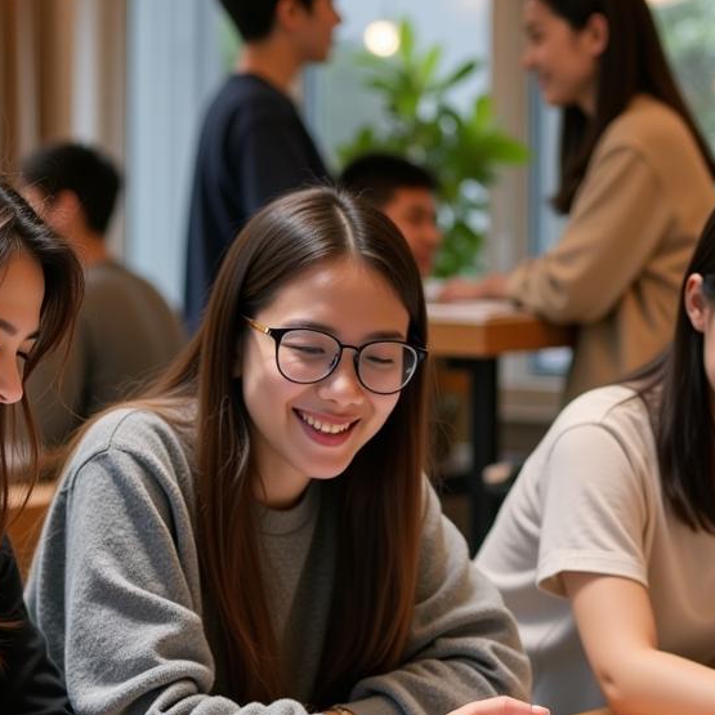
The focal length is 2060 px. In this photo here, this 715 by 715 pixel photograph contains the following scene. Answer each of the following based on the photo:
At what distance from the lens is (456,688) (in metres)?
2.18

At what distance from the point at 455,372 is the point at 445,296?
1.85 m

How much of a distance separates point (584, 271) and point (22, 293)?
2.23m

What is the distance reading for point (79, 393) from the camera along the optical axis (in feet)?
13.7

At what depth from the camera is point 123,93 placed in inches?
295

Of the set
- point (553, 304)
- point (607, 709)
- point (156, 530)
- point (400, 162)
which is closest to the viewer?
point (156, 530)

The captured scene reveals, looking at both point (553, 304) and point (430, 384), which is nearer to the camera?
point (430, 384)

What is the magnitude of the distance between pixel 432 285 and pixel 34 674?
318 centimetres

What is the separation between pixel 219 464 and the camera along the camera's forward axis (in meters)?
2.14

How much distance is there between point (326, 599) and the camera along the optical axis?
225 centimetres

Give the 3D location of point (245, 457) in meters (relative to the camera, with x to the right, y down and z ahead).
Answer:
(-0.12, 0.11, 2.15)

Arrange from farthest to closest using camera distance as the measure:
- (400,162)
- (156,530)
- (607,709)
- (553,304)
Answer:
1. (400,162)
2. (553,304)
3. (607,709)
4. (156,530)

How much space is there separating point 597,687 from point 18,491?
821mm

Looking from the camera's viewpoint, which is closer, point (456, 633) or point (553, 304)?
point (456, 633)

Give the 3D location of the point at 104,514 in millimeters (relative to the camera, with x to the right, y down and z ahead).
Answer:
(-250, 156, 2032)

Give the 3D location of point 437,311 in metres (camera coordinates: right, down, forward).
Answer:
(0.17, -0.10, 4.31)

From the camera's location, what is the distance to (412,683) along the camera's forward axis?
2.17 m

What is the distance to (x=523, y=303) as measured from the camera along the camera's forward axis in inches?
167

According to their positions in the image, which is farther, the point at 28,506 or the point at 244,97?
the point at 244,97

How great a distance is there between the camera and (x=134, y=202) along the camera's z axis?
7588 millimetres

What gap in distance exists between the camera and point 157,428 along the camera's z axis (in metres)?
2.14

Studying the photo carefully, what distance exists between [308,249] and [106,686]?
0.50m

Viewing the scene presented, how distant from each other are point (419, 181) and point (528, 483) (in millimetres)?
2336
